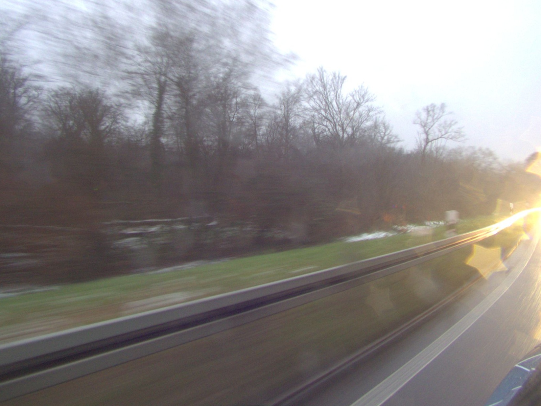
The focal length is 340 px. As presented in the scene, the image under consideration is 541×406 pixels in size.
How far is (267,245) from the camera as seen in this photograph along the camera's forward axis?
1338 centimetres

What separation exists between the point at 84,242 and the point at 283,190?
6.76m

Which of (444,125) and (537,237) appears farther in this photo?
(444,125)

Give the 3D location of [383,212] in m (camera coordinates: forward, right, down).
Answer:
(19.98, 6.64, 0.53)

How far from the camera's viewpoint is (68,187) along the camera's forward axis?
319 inches

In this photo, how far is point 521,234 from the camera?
13795 millimetres

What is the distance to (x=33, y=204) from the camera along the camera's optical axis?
25.8ft

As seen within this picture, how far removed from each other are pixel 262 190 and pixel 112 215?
512 centimetres

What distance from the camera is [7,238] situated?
816 centimetres

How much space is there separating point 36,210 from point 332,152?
36.4 meters

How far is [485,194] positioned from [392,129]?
27548 millimetres

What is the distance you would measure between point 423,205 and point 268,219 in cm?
2090

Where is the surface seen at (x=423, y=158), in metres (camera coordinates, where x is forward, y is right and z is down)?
(39.57, 17.72, -4.90)

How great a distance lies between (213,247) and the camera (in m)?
12.7

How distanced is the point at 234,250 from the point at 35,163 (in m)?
6.71

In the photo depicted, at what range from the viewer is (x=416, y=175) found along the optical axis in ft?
130

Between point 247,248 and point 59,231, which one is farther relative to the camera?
point 247,248

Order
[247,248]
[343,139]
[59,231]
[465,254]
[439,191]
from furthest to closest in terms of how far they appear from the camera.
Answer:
[343,139] > [439,191] > [247,248] > [465,254] > [59,231]

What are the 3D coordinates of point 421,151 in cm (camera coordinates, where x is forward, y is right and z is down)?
(3941, 1739, -576)

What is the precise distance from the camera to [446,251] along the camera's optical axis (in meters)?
7.34

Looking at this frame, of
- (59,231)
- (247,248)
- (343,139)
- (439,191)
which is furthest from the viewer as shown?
(343,139)

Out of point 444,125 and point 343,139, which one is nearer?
point 343,139

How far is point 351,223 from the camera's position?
1748 cm
